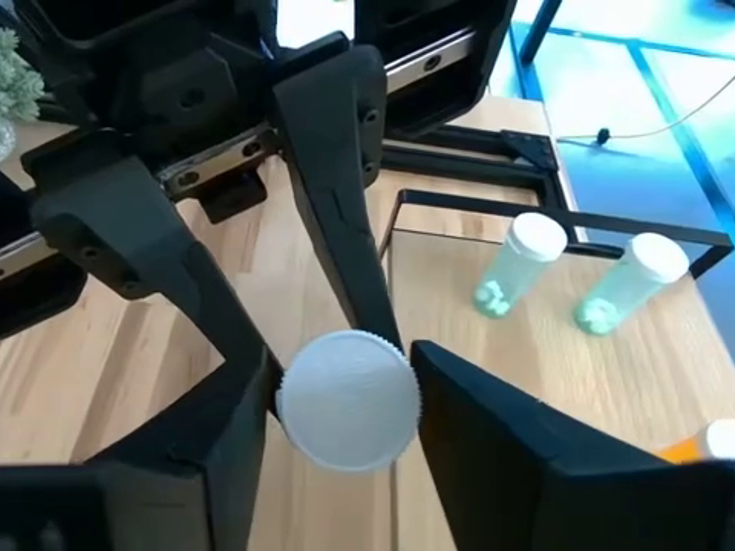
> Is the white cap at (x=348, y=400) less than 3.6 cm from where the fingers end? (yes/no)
Yes.
